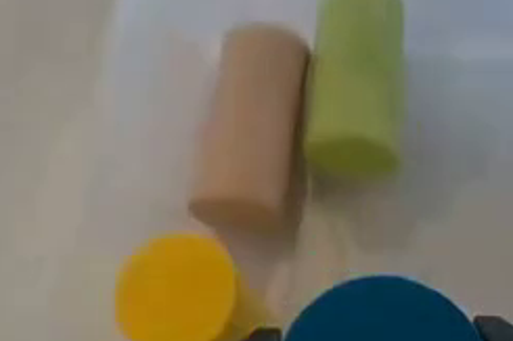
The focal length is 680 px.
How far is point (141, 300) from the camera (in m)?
0.151
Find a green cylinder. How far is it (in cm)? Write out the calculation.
Location: (354, 97)
Edge pixels: (311, 75), (403, 83)
Apparent size = sqrt((403 - 311)**2 + (83 - 75)**2) = 92 px
Real size ~ 2.8 cm
Distance = focal length * real size / apparent size = 680 * 2.8 / 92 = 20.7 cm
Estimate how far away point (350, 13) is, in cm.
21.0
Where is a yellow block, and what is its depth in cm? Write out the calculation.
Location: (187, 306)
Edge pixels: (128, 336), (232, 267)
Apparent size = sqrt((232 - 128)**2 + (336 - 267)**2) = 125 px
Real size ~ 2.7 cm
Distance = focal length * real size / apparent size = 680 * 2.7 / 125 = 14.7 cm
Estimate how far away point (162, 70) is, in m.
0.250
